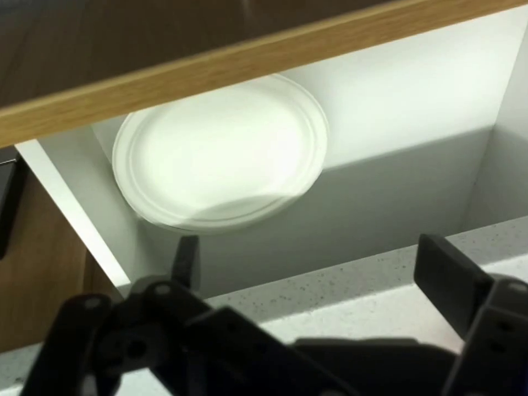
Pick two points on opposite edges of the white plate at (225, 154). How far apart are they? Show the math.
Actual span ~ 18.3 cm
Edge pixels: (119, 187), (327, 130)
Span in pixels = sqrt((327 - 119)**2 + (187 - 130)**2) = 216 px
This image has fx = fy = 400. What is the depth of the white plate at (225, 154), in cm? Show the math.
Distance from the camera = focal length * actual span / span in pixels = 400 * 18.3 / 216 = 33.9 cm
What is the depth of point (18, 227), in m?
0.40
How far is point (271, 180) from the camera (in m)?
0.37
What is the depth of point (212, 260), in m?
0.45
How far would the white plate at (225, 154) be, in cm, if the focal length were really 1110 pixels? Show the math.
Distance from the camera = focal length * actual span / span in pixels = 1110 * 18.3 / 216 = 94.0 cm
